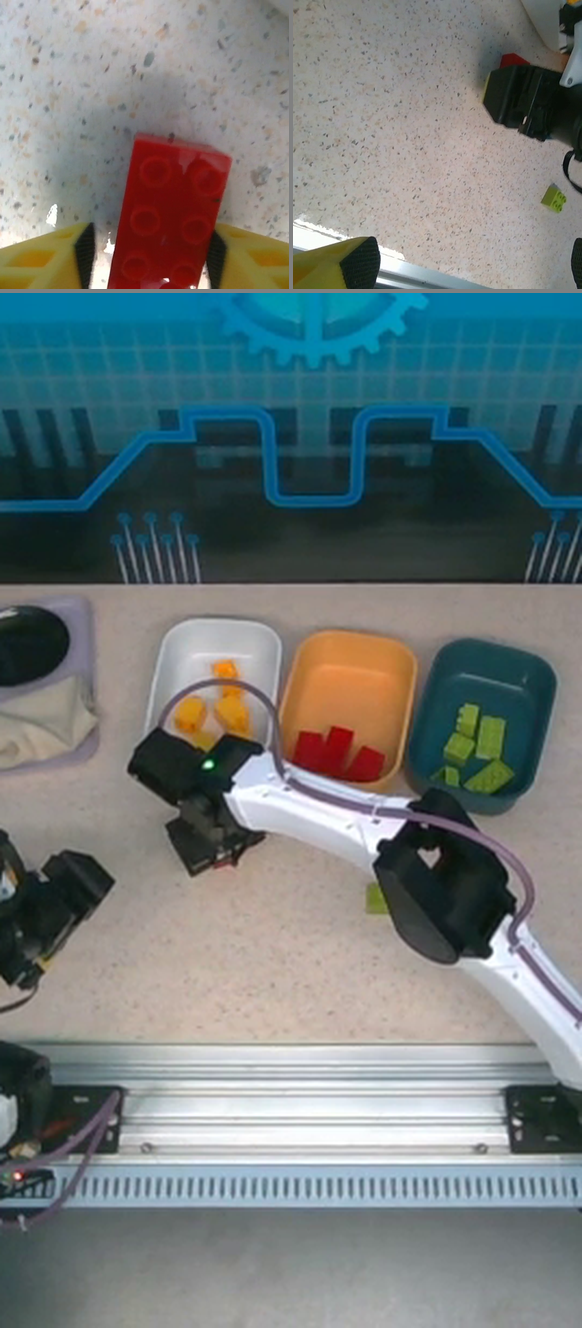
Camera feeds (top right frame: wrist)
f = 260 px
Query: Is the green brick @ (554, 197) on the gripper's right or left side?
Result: right
